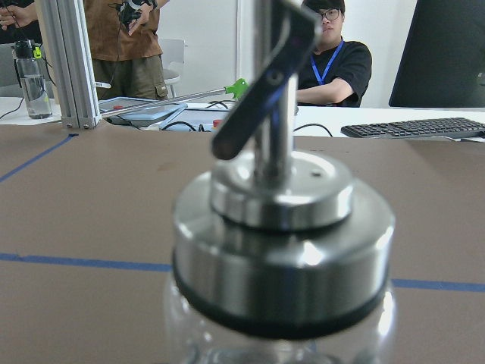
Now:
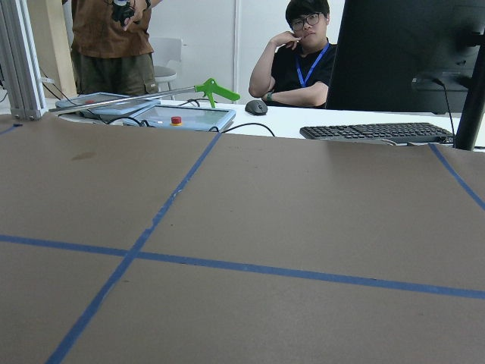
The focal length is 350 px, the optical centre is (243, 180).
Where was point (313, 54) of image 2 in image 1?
[328, 51]
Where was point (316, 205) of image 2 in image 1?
[450, 210]
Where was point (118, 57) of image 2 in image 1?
[128, 59]
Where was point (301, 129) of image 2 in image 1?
[342, 128]
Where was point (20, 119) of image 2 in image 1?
[72, 128]
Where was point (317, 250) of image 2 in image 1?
out of view
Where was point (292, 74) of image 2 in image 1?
[308, 72]
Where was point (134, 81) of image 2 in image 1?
[145, 84]
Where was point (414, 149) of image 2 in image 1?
out of view
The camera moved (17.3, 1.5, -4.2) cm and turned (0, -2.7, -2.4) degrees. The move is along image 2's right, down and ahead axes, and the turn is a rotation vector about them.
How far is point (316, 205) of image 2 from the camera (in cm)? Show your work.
Match in image 1: (450, 210)
Lens distortion: small
Without the rotation = (450, 210) rotated by (0, 2.7, 2.4) degrees = (471, 220)
Disparity in x = 471 - 316 = 155 px
Pixels from centre = 471 - 243 = 228 px
Depth = (focal length * move right - pixels from centre * move ahead) / disparity = (350 * 17.3 - 228 * (-4.2)) / 155 = (6055 - (-957.6)) / 155 = 7012.6 / 155 = 45.2 cm
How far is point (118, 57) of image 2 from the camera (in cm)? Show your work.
Match in image 1: (128, 59)
Lens distortion: small
Without the rotation = (128, 59) rotated by (0, 2.7, 2.4) degrees = (151, 56)
Disparity in x = 151 - 118 = 33 px
Pixels from centre = 151 - 243 = -92 px
Depth = (focal length * move right - pixels from centre * move ahead) / disparity = (350 * 17.3 - (-92) * (-4.2)) / 33 = (6055 - 386.4) / 33 = 5668.6 / 33 = 171.8 cm
